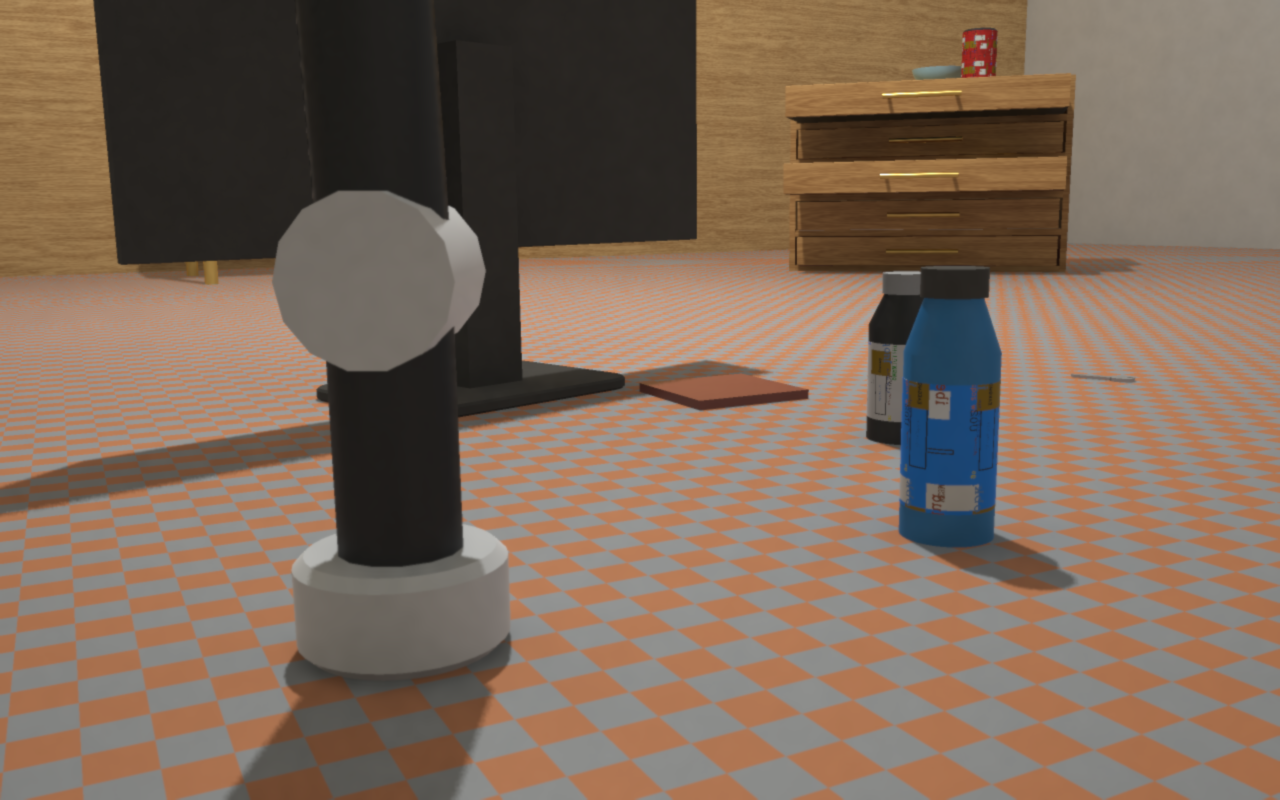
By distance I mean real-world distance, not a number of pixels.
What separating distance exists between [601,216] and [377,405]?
26.57 inches

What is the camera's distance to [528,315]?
1.603 meters

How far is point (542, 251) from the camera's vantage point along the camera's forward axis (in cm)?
344.5

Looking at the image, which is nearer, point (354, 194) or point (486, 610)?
point (354, 194)

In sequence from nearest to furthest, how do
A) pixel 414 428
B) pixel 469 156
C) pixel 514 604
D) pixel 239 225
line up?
1. pixel 414 428
2. pixel 514 604
3. pixel 239 225
4. pixel 469 156

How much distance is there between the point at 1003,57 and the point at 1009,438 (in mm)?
3885

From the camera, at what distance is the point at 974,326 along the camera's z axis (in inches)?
19.06

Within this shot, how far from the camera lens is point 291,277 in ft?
1.128

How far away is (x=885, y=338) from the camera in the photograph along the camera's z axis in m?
0.702

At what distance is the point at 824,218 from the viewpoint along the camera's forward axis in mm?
2549

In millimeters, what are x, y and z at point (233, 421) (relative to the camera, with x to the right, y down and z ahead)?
(-301, 16, 818)

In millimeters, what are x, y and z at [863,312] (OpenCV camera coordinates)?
(320, -125, 1582)

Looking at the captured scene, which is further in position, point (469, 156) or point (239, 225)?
point (469, 156)

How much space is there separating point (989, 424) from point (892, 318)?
219 mm

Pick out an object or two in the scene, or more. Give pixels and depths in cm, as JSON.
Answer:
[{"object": "monitor", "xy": [517, 136], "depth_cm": 93.2}, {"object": "bottle", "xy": [950, 412], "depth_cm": 48.6}]

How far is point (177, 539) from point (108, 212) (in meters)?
2.677

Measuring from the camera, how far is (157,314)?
1696 mm

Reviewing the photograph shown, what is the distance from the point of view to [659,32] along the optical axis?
1038mm
